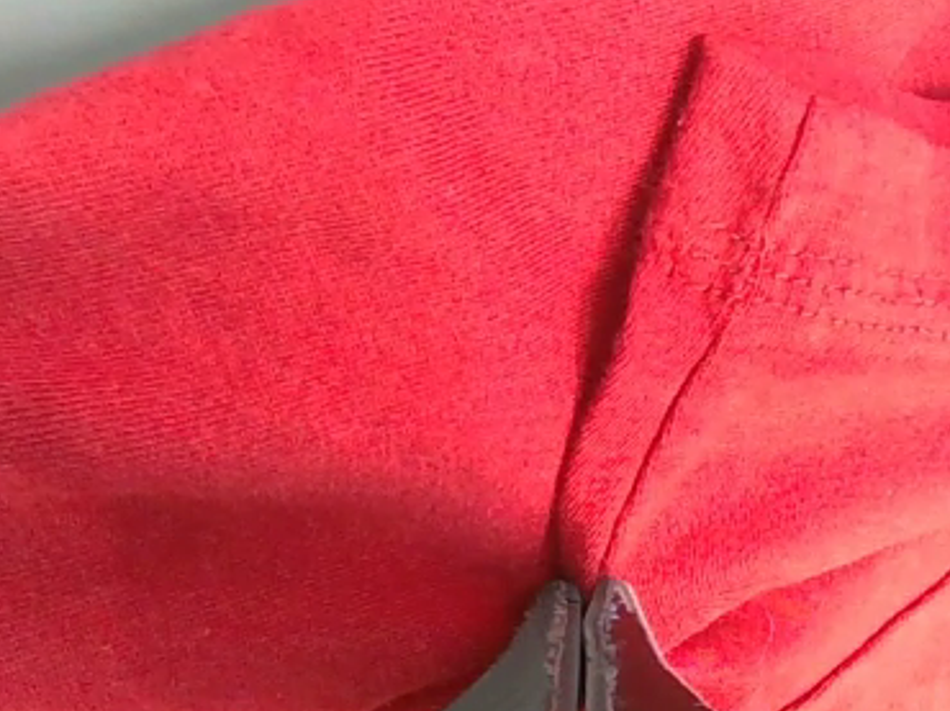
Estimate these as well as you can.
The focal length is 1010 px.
From the fingertips, the distance to the red t-shirt at 209,376 comes to 66 millimeters.
